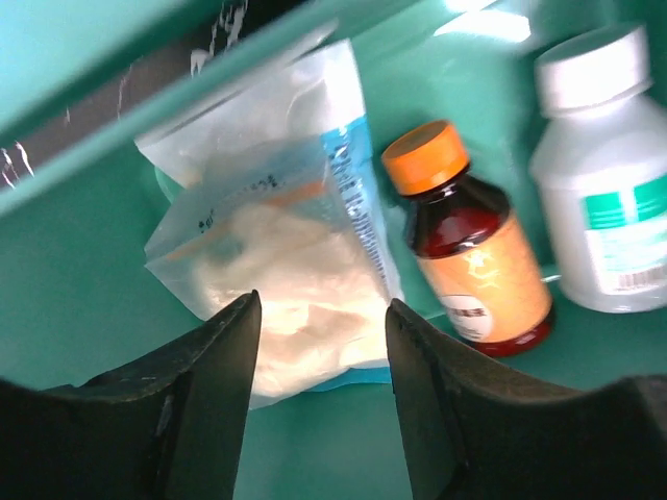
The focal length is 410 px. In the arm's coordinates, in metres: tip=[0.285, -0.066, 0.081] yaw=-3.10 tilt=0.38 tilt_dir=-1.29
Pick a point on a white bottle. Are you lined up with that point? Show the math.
White bottle: at (598, 166)
Where the gripper would land: (325, 283)
Gap right in the picture ≈ 0.090 m
Gap up in the picture ≈ 0.049 m
Picture right, in the arm's axes = (cos(yaw), sin(yaw)) = (cos(-3.10), sin(-3.10)) = (-0.999, -0.042)
Picture up, in the arm's axes = (-sin(yaw), cos(yaw)) = (0.042, -0.999)
Move = gap right × picture right + gap up × picture up = 0.090 × (-0.999, -0.042) + 0.049 × (0.042, -0.999) = (-0.088, -0.053) m
Target = tip + move = (0.285, -0.066) + (-0.088, -0.053) = (0.197, -0.119) m
Distance to move = √((-0.088)² + (-0.053)²) = 0.103 m
Lined up (within 0.02 m)? 0.103 ≥ 0.02, so no
